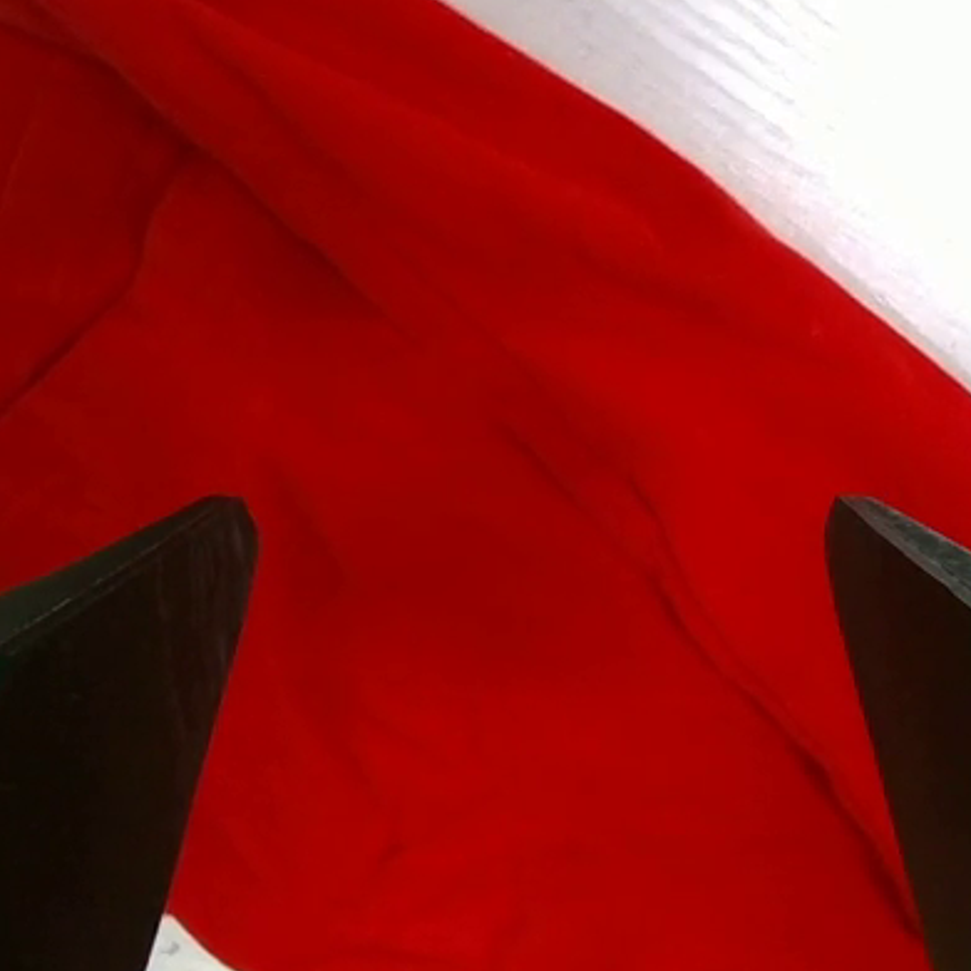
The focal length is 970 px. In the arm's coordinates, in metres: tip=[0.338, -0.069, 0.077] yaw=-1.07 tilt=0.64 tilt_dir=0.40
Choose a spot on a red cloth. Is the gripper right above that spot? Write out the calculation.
Red cloth: at (271, 237)
Going straight down, the gripper lands at: (524, 417)
Error right in the image ~ -0.050 m
Error up in the image ~ 0.039 m
Image right, in the arm's axes = (cos(yaw), sin(yaw)) = (cos(-1.07), sin(-1.07)) = (0.480, -0.877)
Image up, in the arm's axes = (-sin(yaw), cos(yaw)) = (0.877, 0.480)
Move = error right * image right + error up * image up = -0.050 * (0.480, -0.877) + 0.039 * (0.877, 0.480) = (0.010, 0.063) m
New position = tip + move = (0.338, -0.069) + (0.010, 0.063) = (0.348, -0.006) m
Length of the move = sqrt(0.010**2 + 0.063**2) = 0.064 m
Lined up (within 0.02 m)? 0.064 >= 0.02, so no
